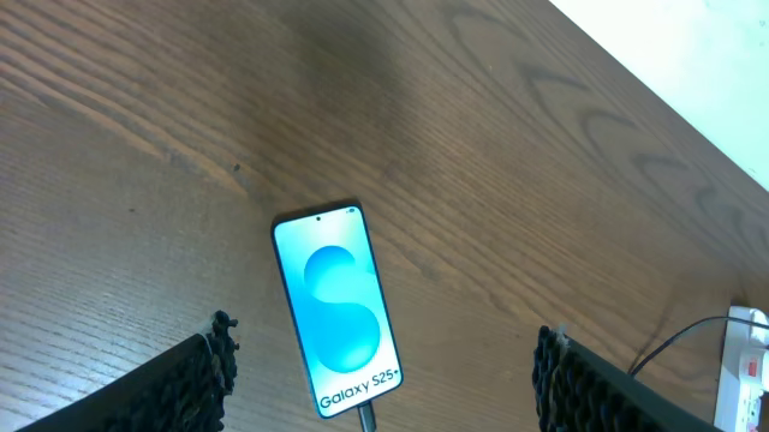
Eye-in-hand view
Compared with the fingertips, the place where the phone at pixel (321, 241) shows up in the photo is higher.
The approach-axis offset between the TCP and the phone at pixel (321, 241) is 19.3 cm.
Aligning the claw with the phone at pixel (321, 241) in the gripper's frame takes 5.1 cm to the left and 7.9 cm down.
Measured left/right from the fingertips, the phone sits 5.1 cm to the left.
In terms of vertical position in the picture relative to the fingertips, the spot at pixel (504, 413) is further down.
